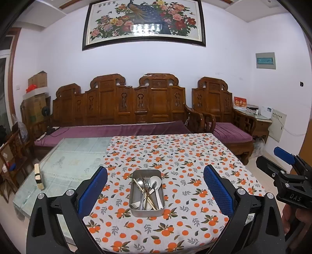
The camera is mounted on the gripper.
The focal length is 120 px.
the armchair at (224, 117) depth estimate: 1.6 m
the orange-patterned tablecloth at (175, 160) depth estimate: 0.7 m
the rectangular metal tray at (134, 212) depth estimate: 0.3 m
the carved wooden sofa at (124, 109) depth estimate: 1.5 m
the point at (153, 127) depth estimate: 1.4 m
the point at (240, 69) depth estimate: 1.4 m
